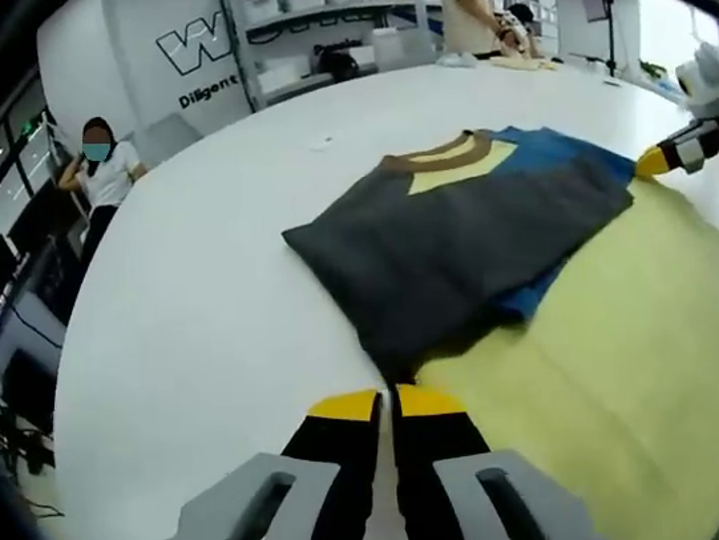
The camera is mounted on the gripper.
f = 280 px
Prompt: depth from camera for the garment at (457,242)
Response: Its depth is about 17.1 centimeters.

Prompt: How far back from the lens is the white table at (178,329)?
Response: Around 18.5 centimeters.

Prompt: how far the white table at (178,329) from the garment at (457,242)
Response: It's about 21.5 centimeters.

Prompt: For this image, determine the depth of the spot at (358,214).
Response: It's 21.4 centimeters away.

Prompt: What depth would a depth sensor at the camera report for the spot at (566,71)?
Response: The depth is 78.9 centimeters.

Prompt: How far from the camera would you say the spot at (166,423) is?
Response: About 13.1 centimeters from the camera.

